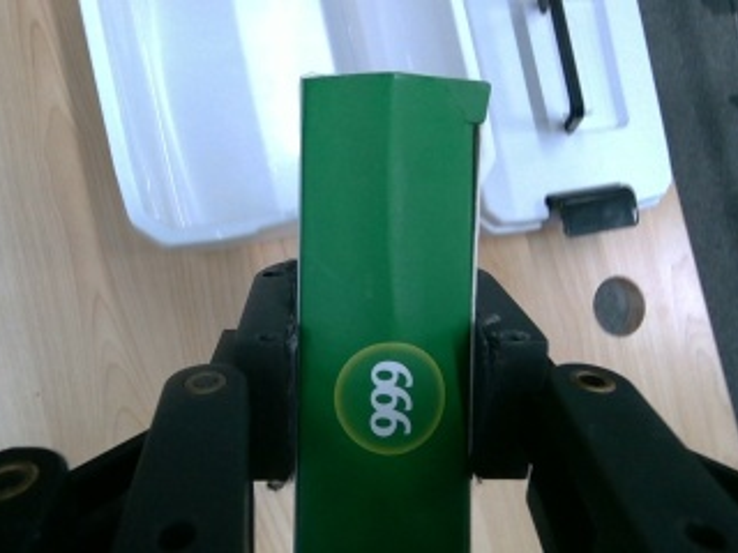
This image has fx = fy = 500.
**How far is the small dark round disc @ (619, 305) located from the green box @ (388, 289)? No need to be exact. Spell it out.**
Forty centimetres

**dist the white flat plastic lid @ (556, 104) to the spot at pixel (280, 277)? No need to be exact. Spell it out.**
Thirty-five centimetres

**How far is the open bin @ (199, 116) away from the spot at pixel (612, 187)? No need to be exact. Spell it out.**
Thirty-one centimetres

**Can you tell if the small dark round disc @ (619, 305) is more than 100 centimetres away from the camera?**
No

